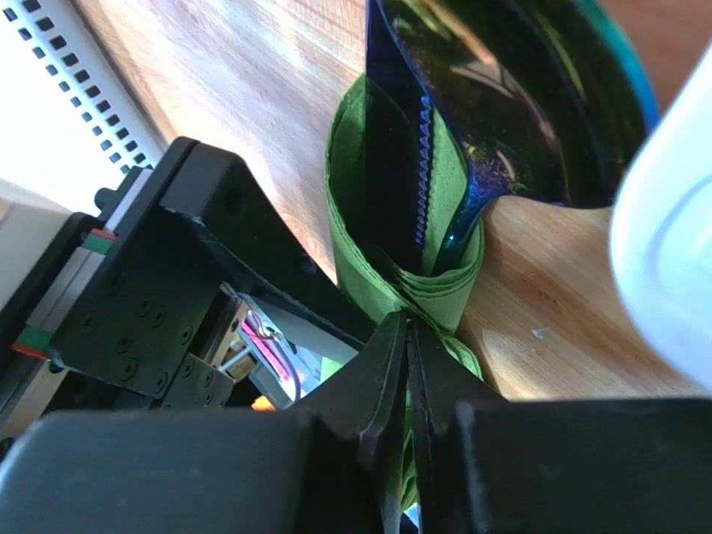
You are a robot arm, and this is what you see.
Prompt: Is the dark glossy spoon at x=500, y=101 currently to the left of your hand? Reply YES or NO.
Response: NO.

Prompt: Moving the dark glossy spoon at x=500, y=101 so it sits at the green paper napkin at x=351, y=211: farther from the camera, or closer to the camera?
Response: farther

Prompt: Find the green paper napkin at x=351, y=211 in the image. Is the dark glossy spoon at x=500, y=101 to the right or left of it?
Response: right

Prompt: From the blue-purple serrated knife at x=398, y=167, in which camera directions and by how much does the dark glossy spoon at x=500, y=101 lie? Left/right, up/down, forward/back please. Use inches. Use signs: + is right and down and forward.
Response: 0.6, -0.1, -1.4

